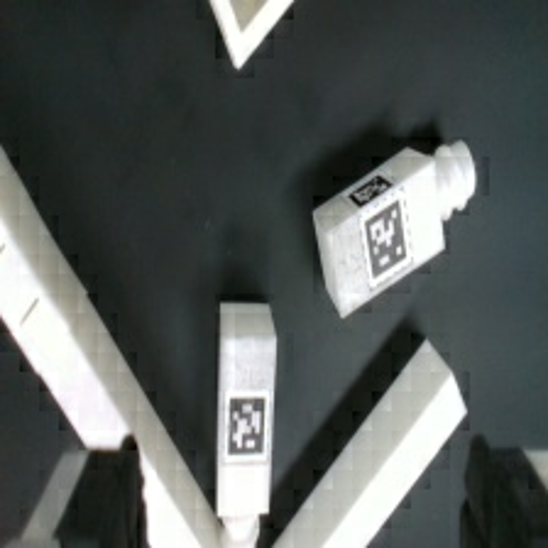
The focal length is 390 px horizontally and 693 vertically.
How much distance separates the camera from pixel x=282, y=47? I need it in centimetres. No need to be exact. It's about 21 centimetres away.
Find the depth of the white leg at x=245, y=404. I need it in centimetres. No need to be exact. Around 21 centimetres.
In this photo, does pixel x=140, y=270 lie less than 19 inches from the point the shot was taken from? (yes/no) Yes.
